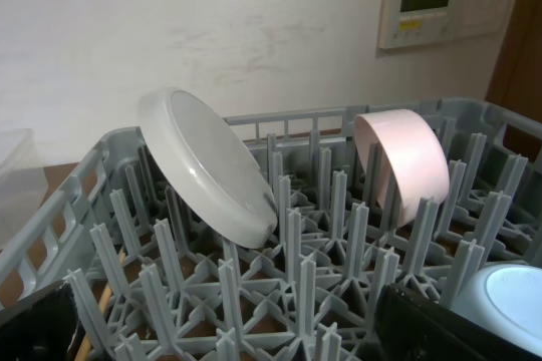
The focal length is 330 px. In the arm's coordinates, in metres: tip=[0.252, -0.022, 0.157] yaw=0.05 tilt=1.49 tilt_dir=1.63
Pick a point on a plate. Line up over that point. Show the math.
Plate: pixel (209, 164)
Going straight down, the gripper lands: below the image
Offset right in the image ≈ -0.019 m
Offset up in the image ≈ 0.173 m
Image right, in the arm's axes = (cos(yaw), sin(yaw)) = (cos(0.05), sin(0.05)) = (0.999, 0.050)
Image up, in the arm's axes = (-sin(yaw), cos(yaw)) = (-0.050, 0.999)
Move = offset right × image right + offset up × image up = -0.019 × (0.999, 0.050) + 0.173 × (-0.050, 0.999) = (-0.028, 0.172) m
Goal = tip + move = (0.252, -0.022) + (-0.028, 0.172) = (0.224, 0.150) m
Length of the move = √((-0.028)² + 0.172²) = 0.174 m
Lined up to begin with (within 0.02 m)? 0.174 ≥ 0.02, so no
